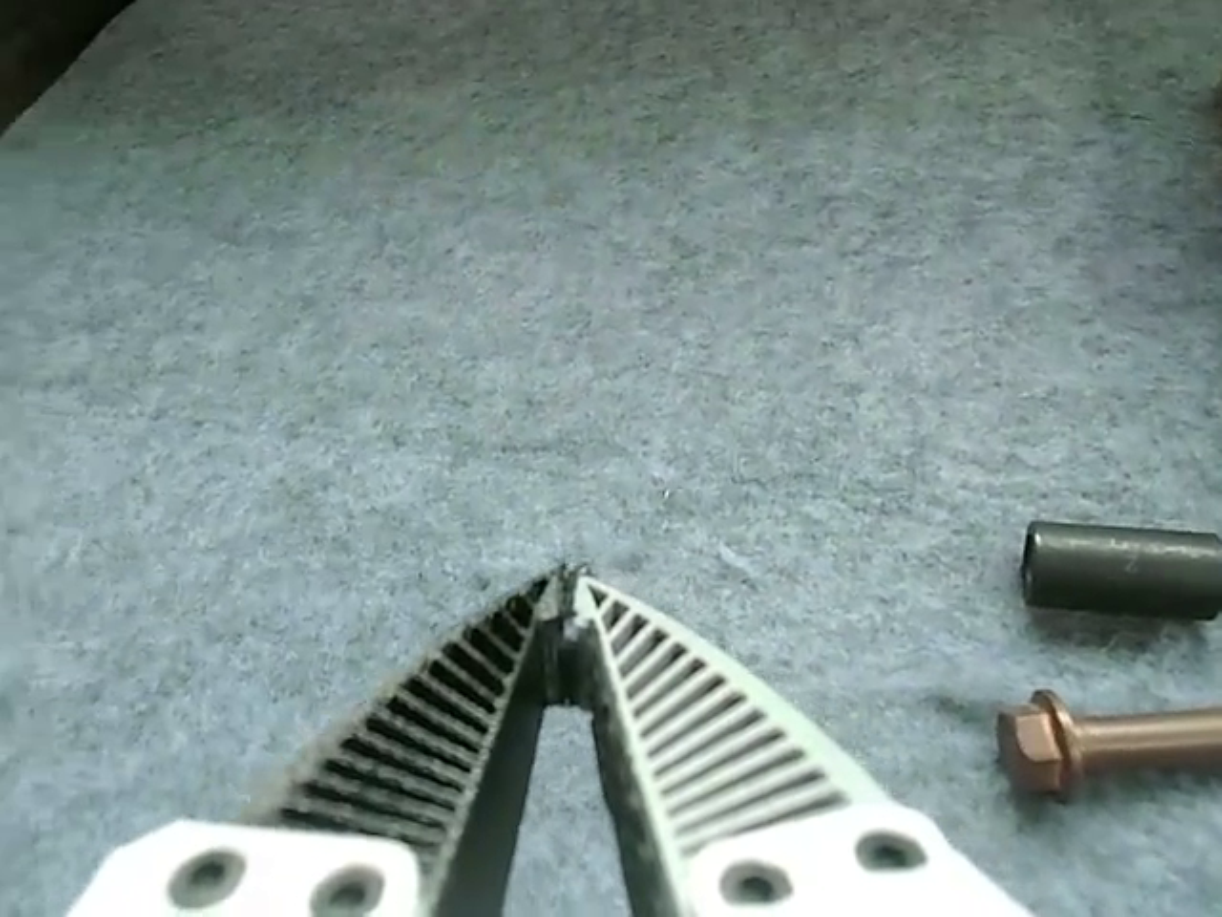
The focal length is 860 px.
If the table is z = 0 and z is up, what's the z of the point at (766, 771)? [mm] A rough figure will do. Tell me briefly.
Its height is 95 mm.

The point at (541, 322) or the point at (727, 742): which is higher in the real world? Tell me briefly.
It's the point at (727, 742).

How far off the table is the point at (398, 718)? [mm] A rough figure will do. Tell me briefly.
It's 98 mm up.

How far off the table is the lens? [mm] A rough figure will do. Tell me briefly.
The camera is at 187 mm.

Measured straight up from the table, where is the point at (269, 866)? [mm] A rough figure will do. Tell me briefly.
Its height is 115 mm.

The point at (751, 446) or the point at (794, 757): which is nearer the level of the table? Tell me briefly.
The point at (751, 446) is lower.

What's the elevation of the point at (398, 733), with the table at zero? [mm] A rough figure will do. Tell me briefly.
It's 100 mm up.

